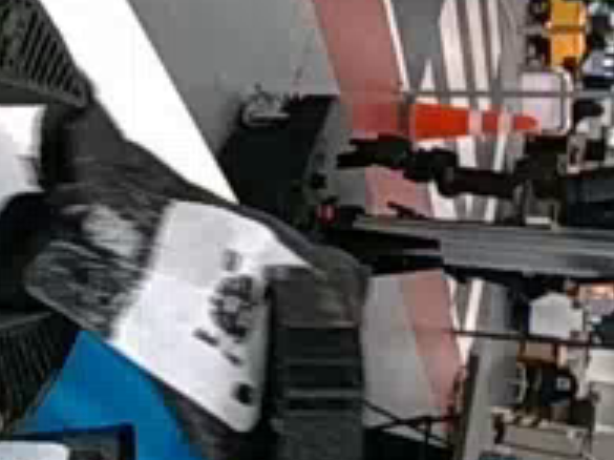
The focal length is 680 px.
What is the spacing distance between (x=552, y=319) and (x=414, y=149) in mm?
6566

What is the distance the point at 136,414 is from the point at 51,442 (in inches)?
4.92

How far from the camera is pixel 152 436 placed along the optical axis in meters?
0.562

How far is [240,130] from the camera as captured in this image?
2.105 m

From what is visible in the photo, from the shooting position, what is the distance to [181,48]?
1.891m

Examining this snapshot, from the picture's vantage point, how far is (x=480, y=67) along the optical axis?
6.186 meters

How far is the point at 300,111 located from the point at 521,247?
29.59 inches

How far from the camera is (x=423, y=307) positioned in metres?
5.089

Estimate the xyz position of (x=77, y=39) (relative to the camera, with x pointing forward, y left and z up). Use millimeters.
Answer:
(454, 156, 129)

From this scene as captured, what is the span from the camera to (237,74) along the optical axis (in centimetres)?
218.7

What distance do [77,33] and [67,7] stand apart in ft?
0.057

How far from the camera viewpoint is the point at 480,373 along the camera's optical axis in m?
2.569

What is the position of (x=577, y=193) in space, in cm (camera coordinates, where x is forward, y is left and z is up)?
(172.9, -68.6, 9.3)

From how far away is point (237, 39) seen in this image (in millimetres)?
2170

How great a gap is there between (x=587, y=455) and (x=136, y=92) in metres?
7.527

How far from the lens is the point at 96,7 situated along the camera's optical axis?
1.542ft

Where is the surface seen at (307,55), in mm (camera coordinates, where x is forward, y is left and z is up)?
(2683, 2, 696)
